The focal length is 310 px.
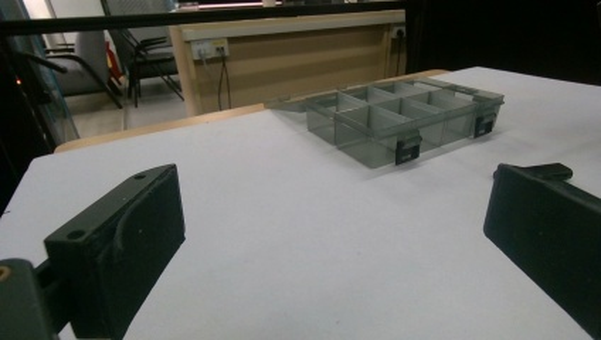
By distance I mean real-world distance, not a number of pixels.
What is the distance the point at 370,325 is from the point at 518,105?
0.438 m

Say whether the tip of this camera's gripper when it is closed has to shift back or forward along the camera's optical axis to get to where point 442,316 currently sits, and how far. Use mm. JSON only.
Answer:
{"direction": "forward", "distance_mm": 51}

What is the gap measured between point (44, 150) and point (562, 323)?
1.035 meters

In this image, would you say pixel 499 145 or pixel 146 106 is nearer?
pixel 499 145

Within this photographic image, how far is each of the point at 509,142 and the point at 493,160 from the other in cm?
6.0

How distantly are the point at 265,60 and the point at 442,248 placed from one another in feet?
4.861

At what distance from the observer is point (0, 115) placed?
28.63 inches

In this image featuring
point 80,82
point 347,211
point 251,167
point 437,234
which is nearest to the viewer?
point 437,234

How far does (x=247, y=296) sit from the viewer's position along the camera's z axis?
17.8 cm

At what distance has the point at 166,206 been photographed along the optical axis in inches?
3.19

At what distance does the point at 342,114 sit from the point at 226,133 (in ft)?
0.511

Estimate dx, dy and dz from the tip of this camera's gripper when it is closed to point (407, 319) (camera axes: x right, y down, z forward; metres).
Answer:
(0.047, 0.077, 0.050)

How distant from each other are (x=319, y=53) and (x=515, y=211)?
1.605 m

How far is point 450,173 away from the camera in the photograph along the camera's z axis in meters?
0.290

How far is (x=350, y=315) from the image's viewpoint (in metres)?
0.165

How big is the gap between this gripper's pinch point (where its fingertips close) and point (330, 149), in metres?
0.237

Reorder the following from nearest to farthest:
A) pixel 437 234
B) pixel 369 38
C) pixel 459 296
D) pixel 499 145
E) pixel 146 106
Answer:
pixel 459 296
pixel 437 234
pixel 499 145
pixel 369 38
pixel 146 106

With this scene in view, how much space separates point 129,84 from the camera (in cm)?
289.2

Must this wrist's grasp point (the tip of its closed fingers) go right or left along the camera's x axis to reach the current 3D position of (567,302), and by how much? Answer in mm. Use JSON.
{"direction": "right", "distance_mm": 51}

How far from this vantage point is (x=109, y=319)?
6.0 centimetres

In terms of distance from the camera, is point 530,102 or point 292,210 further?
point 530,102

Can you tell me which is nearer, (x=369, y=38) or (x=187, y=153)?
(x=187, y=153)

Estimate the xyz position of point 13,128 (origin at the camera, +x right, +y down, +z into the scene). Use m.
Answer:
(-0.703, -0.103, 0.748)

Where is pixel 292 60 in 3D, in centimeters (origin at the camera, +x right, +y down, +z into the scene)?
(-4.1, -55.8, 155.8)

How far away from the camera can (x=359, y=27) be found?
1.551 metres

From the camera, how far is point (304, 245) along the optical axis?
213mm

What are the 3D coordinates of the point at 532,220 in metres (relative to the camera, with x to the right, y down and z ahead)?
(0.059, 0.013, 0.078)
